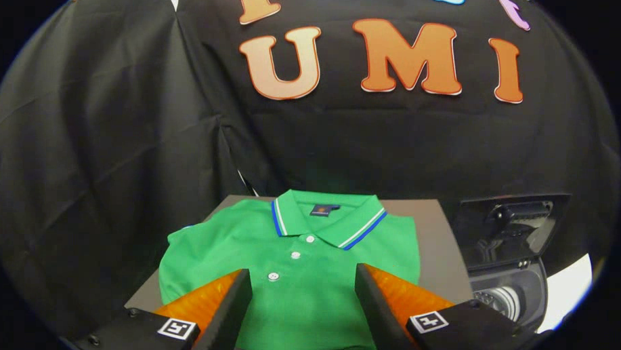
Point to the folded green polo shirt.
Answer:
[295, 269]

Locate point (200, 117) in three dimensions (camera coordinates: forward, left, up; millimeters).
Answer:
(863, 478, 294)

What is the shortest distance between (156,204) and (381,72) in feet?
3.31

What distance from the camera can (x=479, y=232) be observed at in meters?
0.34

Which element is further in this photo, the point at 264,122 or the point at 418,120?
the point at 264,122

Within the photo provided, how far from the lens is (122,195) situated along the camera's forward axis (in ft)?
1.90

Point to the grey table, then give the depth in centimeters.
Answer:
[437, 249], 22.7 centimeters

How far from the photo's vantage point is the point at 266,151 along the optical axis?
1019 millimetres

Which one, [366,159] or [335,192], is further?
[335,192]

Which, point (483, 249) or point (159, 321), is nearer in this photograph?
point (159, 321)

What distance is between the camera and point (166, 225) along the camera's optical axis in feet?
2.44

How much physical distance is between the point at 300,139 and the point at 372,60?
0.47 meters

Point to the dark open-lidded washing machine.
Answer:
(508, 269)

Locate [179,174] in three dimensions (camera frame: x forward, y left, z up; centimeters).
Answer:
(79.6, 53.5, 0.6)

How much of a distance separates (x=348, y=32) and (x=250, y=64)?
418mm

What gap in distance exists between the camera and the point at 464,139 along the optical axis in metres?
0.69

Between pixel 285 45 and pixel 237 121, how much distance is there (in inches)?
17.50

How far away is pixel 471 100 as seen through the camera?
2.016ft

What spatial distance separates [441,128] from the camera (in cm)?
71.0

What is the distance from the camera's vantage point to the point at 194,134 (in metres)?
0.85
